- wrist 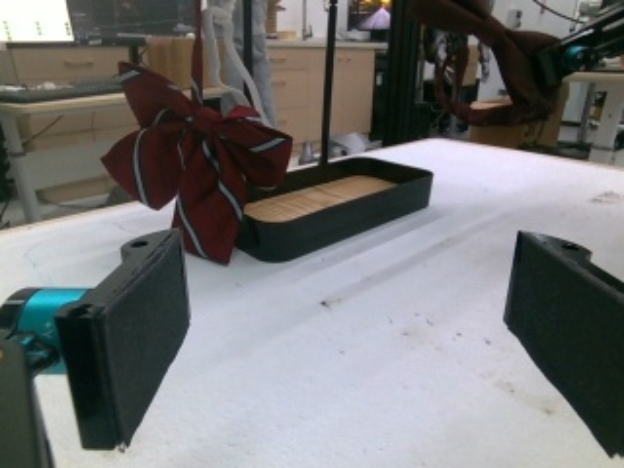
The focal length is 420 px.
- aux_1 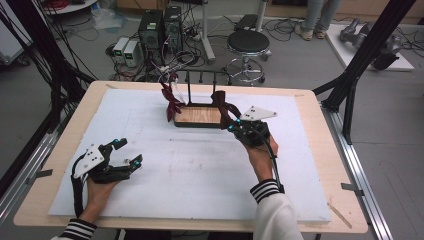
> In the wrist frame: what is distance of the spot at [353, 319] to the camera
0.8 ft
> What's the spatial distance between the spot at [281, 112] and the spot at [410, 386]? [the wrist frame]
9.9 ft
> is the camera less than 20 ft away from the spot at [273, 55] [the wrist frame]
yes
